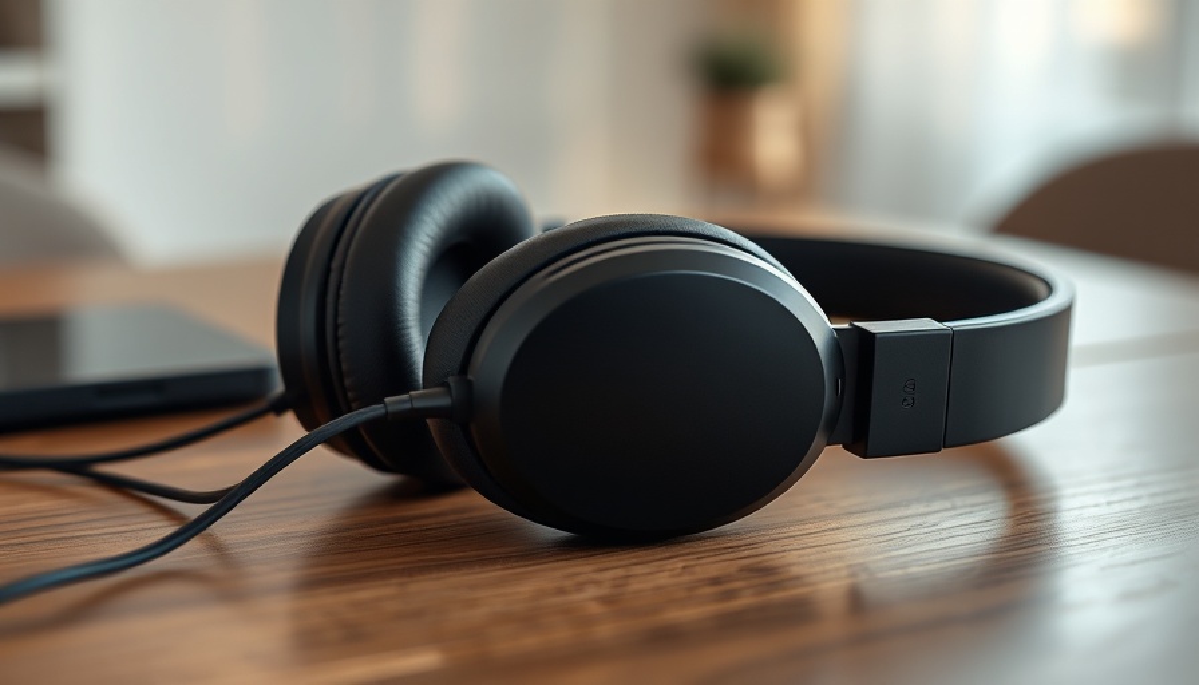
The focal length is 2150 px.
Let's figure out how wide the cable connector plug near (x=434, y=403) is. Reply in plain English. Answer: Roughly 7 millimeters.
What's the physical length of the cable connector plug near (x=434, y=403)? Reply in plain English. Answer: 19 millimeters or so.
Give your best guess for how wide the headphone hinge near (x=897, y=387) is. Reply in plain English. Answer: That'd be about 24 millimeters.
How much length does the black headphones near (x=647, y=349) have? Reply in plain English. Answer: Estimated 180 millimeters.
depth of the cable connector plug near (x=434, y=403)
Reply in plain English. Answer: 478 millimeters.
